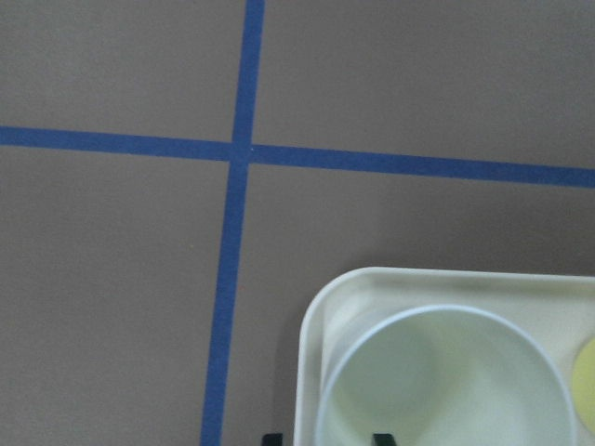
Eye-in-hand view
measured depth of point (19, 378) ... 209 millimeters
point (535, 339) z distance from camera ... 209 millimeters
point (19, 378) → point (538, 301) length ... 255 millimeters
point (463, 213) depth (from camera) ... 216 millimeters
